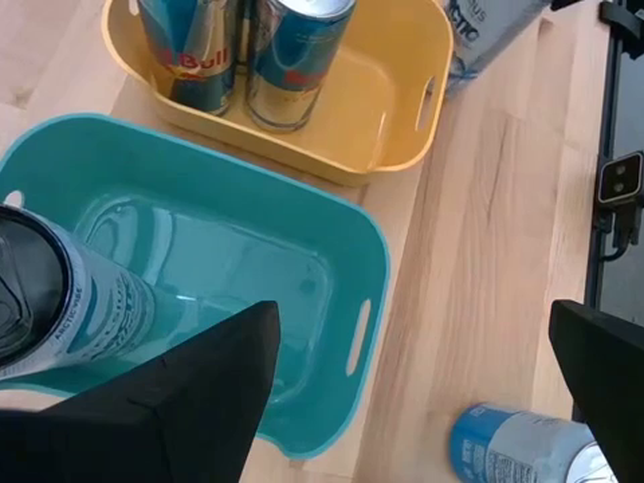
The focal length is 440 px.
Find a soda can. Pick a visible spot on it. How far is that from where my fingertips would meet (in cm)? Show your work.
Where the fingertips would meet: at (414, 321), depth ~ 11.0 cm
Soda can: at (46, 309), depth ~ 13.5 cm
Ahead = object depth - fingertip depth = 13.5 - 11.0 = 2.5 cm
Right of the fingertips ~ -11.3 cm
Down from the fingertips ~ 0.1 cm
Total distance = sqrt(ahead**2 + right**2 + down**2) = sqrt(2.5**2 + (-11.3)**2 + 0.1**2) = 11.6 cm
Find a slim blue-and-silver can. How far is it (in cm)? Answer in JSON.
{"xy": [189, 26], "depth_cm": 21.6}
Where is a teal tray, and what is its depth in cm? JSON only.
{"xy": [228, 234], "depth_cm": 30.8}
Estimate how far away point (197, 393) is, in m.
0.068
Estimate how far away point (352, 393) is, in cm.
24.4
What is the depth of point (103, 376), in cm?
25.6
